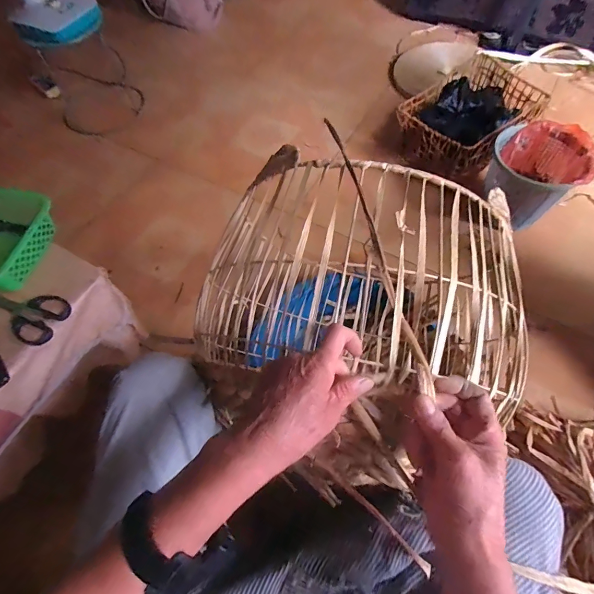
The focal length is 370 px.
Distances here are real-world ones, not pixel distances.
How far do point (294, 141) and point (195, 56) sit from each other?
2.586ft

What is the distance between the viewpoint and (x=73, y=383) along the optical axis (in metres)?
0.638

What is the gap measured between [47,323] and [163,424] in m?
0.273

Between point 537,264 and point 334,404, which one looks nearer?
point 334,404

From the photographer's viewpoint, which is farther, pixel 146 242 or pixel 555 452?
pixel 146 242

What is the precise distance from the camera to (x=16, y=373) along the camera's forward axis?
1.750 feet

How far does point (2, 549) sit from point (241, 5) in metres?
2.184

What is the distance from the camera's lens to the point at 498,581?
0.902ft

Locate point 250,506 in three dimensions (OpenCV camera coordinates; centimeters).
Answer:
(-8.5, 38.6, 67.7)

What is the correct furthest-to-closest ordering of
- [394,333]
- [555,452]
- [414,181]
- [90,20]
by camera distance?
[90,20] → [555,452] → [414,181] → [394,333]

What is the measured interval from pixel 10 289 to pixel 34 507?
15.03 inches

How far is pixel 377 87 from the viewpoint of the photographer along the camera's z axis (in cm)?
148.0

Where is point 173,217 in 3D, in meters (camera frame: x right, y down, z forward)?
(-0.436, -0.281, 1.294)

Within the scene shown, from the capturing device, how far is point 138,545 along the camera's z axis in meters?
0.277

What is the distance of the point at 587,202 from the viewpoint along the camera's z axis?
1103 millimetres

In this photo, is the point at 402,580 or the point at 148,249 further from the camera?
the point at 148,249

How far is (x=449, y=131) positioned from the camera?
120.4cm

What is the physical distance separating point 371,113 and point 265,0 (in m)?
0.890

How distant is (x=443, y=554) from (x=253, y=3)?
2.202 m

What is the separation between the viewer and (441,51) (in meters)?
1.506

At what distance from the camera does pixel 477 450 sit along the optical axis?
324 millimetres

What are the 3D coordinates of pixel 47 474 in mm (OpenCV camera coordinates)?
(-441, 314, 648)

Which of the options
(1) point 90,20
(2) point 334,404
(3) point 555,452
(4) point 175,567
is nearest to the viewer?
(4) point 175,567
